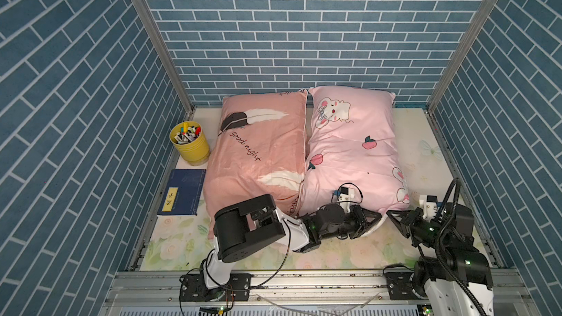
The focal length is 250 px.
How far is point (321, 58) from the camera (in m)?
1.065
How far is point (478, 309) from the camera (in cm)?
48.4
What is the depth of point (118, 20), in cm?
79.0
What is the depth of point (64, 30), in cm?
60.0
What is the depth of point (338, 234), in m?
0.724
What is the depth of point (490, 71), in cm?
88.6
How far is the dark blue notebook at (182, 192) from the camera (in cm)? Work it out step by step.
Edge pixels: (165, 188), (199, 196)
Actual size ≈ 13.4 cm
Apparent size = √((199 − 165)² + (196 − 188)²) = 35 px
Distance = focal length × actual size ÷ apparent size = 250 × 13.4 ÷ 35 = 95.7 cm
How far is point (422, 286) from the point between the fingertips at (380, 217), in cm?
19.7
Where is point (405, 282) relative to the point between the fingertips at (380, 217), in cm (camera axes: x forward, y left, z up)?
-2.3, -6.6, -18.5
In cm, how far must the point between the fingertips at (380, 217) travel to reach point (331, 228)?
19.9
